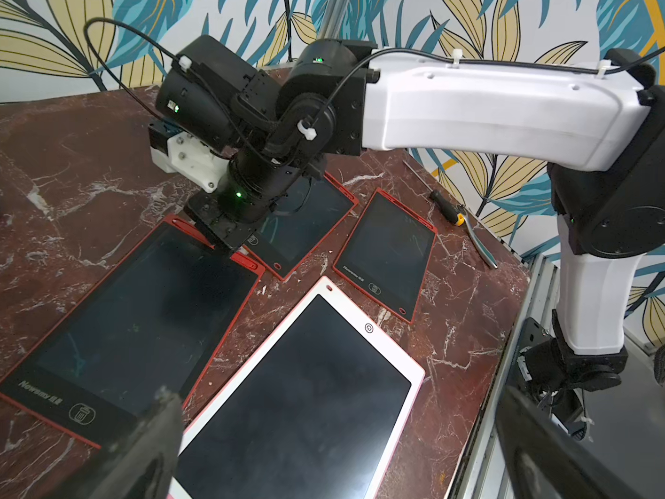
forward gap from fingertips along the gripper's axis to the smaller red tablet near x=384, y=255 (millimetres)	389
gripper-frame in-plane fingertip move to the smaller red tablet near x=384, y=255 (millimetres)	right 78, down 199
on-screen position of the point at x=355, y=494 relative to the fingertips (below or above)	below
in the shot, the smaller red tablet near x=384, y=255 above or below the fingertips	above
